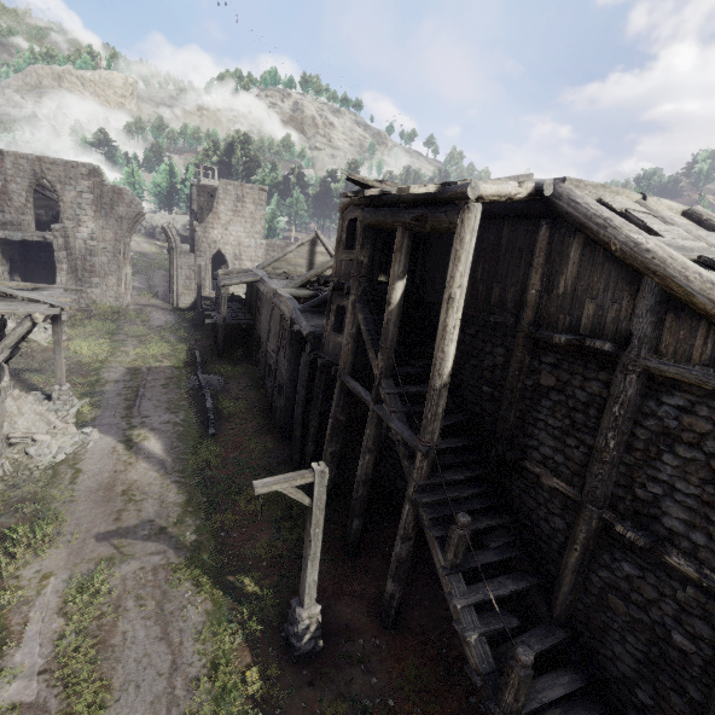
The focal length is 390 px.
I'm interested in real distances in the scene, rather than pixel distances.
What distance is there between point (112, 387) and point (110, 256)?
16.2 meters

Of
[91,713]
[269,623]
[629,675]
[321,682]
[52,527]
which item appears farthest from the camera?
[52,527]

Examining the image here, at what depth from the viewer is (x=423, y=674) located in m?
9.06

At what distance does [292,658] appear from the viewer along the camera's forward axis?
354 inches

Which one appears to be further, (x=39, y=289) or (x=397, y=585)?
(x=39, y=289)

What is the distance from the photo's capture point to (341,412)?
509 inches

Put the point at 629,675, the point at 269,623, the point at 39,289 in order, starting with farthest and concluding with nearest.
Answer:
the point at 39,289 > the point at 269,623 > the point at 629,675

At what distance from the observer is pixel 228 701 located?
805cm

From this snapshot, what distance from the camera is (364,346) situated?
1259 cm

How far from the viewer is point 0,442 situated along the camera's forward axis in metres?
13.6

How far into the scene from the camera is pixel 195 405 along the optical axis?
1946cm

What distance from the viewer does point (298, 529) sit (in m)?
12.6

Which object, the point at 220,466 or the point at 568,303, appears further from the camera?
the point at 220,466

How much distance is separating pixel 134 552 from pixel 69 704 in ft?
12.2

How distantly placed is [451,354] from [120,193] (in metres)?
32.3

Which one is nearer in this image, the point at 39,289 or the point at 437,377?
the point at 437,377

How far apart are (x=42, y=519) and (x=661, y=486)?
1570 cm

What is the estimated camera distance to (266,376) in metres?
21.2

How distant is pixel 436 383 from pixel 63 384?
1702 centimetres

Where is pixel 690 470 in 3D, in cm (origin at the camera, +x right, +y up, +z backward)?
(520, -176, -614)

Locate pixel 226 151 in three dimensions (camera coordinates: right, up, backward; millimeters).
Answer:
(-24747, 38869, -71685)

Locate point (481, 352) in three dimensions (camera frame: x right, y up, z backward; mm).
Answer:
(3229, 155, -10142)

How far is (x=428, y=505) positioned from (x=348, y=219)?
29.5 feet
